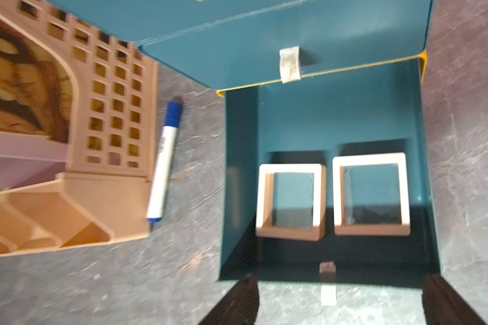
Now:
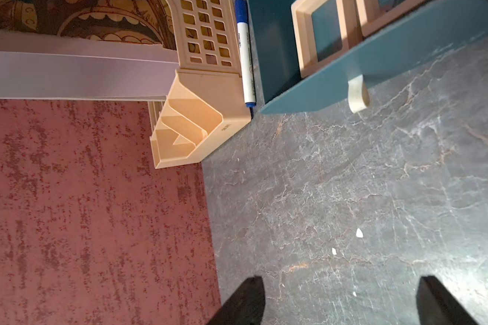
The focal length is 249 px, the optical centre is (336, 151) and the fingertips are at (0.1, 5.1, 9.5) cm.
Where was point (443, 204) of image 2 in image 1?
out of view
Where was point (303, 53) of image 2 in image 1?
[264, 212]
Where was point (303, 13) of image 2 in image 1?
[270, 174]
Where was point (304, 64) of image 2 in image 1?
[262, 223]
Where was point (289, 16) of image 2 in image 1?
[252, 169]
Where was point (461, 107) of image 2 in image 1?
[397, 306]
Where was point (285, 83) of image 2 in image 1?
[238, 239]
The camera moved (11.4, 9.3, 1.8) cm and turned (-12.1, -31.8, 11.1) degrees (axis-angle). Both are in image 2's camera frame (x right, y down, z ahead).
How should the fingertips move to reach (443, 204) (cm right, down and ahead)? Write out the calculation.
Same point in image 1: out of view, so can't triangulate
Depth ≈ 17.9 cm
Right of the camera ≈ 7.7 cm
Down from the camera ≈ 3.6 cm
Offset = (right, down, depth) − fingertips = (7.7, 3.6, 17.9) − (0.1, 5.1, 9.5) = (7.6, -1.5, 8.4) cm
Would the fingertips close on that exact spot? no
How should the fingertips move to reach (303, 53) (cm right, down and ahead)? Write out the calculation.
Same point in image 1: (264, 212)
Lens distortion: small
With the camera's turn undone = (264, 212) rotated by (12.1, 31.8, -11.1) degrees = (413, 156)
Parallax in x = 413 − 303 = 110 px
Pixels from centre = 413 − 336 = 77 px
Depth = (focal length × move right − pixels from centre × move ahead) / parallax = (249 × 11.4 − 77 × 1.8) / 110 = (2838.6 − 138.6) / 110 = 2700 / 110 = 24.5 cm
Right of the camera ≈ -3.2 cm
Down from the camera ≈ -9.0 cm
Offset = (right, down, depth) − fingertips = (-3.2, -9.0, 24.5) − (0.1, 5.1, 9.5) = (-3.3, -14.1, 15.0) cm
Would the fingertips close on that exact spot? no
